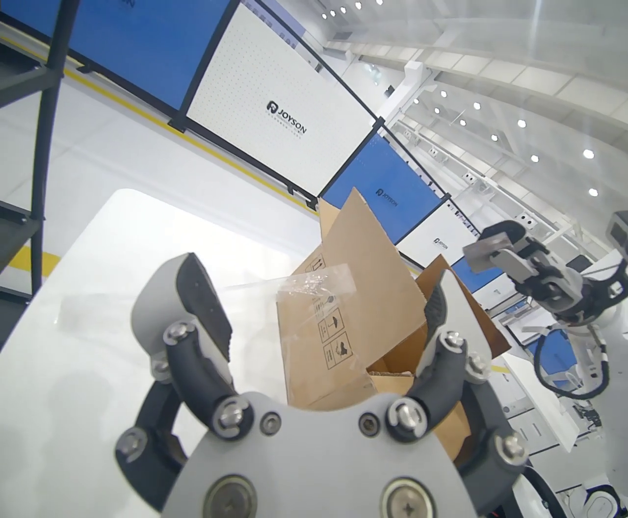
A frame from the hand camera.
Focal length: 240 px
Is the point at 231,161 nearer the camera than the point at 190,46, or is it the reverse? point at 190,46
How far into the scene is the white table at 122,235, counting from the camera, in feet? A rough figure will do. 1
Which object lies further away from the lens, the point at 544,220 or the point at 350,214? point at 544,220
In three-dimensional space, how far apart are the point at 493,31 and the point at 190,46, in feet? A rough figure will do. 22
